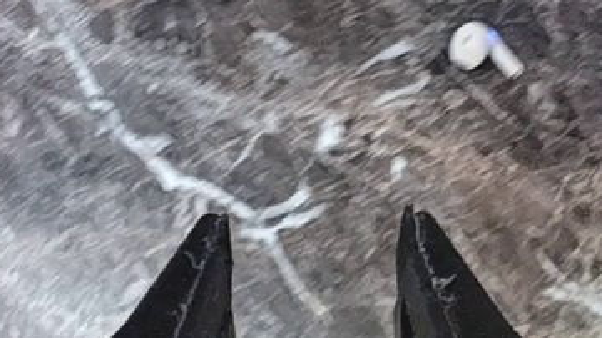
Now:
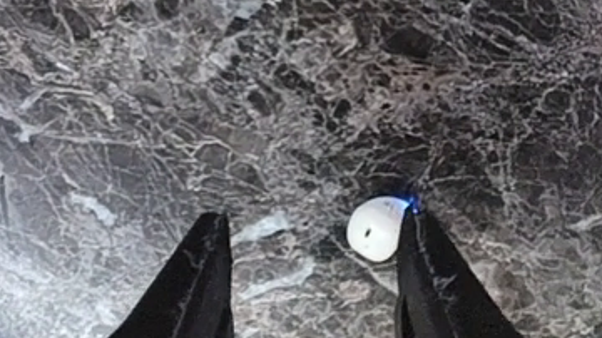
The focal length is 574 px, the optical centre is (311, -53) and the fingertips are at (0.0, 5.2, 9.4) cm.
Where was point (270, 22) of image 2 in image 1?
out of view
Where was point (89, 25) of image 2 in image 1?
out of view
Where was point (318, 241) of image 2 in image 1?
[431, 60]
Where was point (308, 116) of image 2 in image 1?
out of view
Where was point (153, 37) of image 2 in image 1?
out of view
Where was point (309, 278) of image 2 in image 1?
[424, 87]
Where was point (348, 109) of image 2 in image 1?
out of view
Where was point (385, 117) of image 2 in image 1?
out of view
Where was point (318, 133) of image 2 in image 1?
out of view
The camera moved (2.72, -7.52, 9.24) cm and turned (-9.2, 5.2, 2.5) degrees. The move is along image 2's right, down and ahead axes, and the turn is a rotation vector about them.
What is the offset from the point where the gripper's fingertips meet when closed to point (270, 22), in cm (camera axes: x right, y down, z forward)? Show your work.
In image 1: out of view, so can't triangulate
Depth by eye: about 16.0 cm
Right of the camera = (x - centre x) * depth / focal length = (270 - 311) * 16.0 / 574 = -1.1 cm
Down from the camera = (y - centre y) * depth / focal length = (22 - (-53)) * 16.0 / 574 = 2.1 cm
Offset = (right, down, depth) - fingertips = (-1.1, 2.1, 16.0) - (0.0, 5.2, 9.4) = (-1.1, -3.1, 6.6) cm
Is that point where the fingertips would close? no
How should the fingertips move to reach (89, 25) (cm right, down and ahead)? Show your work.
In image 1: out of view, so can't triangulate
Depth by eye: about 16.2 cm
Right of the camera: about -6.7 cm
Down from the camera: about 2.3 cm
Offset = (right, down, depth) - fingertips = (-6.7, 2.3, 16.2) - (0.0, 5.2, 9.4) = (-6.7, -2.9, 6.8) cm
Is that point where the fingertips would close? no
